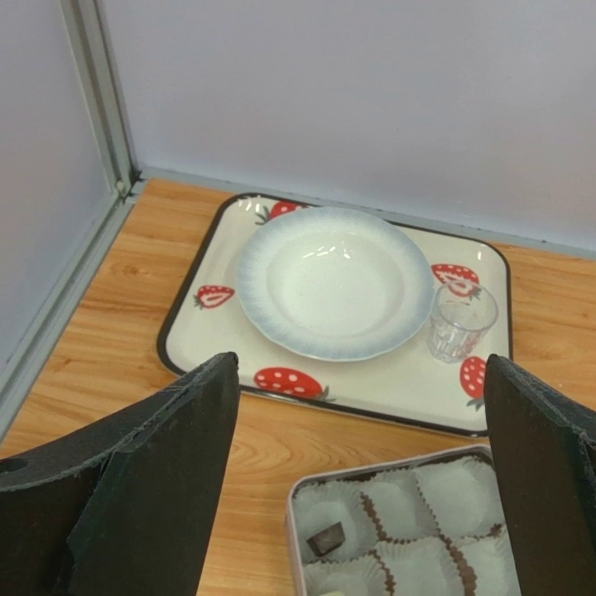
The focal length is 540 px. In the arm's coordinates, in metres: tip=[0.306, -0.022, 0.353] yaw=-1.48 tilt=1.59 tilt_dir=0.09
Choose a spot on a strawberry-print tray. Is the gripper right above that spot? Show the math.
Strawberry-print tray: pixel (401, 387)
Where the gripper would land: below the picture
Gap right in the picture ≈ 0.089 m
Gap up in the picture ≈ 0.207 m
Picture right, in the arm's axes = (cos(yaw), sin(yaw)) = (cos(-1.48), sin(-1.48)) = (0.091, -0.996)
Picture up, in the arm's axes = (-sin(yaw), cos(yaw)) = (0.996, 0.091)
Move = gap right × picture right + gap up × picture up = 0.089 × (0.091, -0.996) + 0.207 × (0.996, 0.091) = (0.214, -0.070) m
New position = tip + move = (0.306, -0.022) + (0.214, -0.070) = (0.520, -0.092) m
Length of the move = √(0.214² + (-0.070)²) = 0.225 m
Lined up (within 0.02 m)? 0.225 ≥ 0.02, so no
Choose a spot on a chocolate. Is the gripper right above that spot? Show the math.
Chocolate: pixel (324, 543)
Where the gripper would land: below the picture
Gap right in the picture ≈ 0.018 m
Gap up in the picture ≈ 0.049 m
Picture right, in the arm's axes = (cos(yaw), sin(yaw)) = (cos(-1.48), sin(-1.48)) = (0.091, -0.996)
Picture up, in the arm's axes = (-sin(yaw), cos(yaw)) = (0.996, 0.091)
Move = gap right × picture right + gap up × picture up = 0.018 × (0.091, -0.996) + 0.049 × (0.996, 0.091) = (0.050, -0.013) m
New position = tip + move = (0.306, -0.022) + (0.050, -0.013) = (0.356, -0.035) m
Length of the move = √(0.050² + (-0.013)²) = 0.052 m
Lined up (within 0.02 m)? 0.052 ≥ 0.02, so no
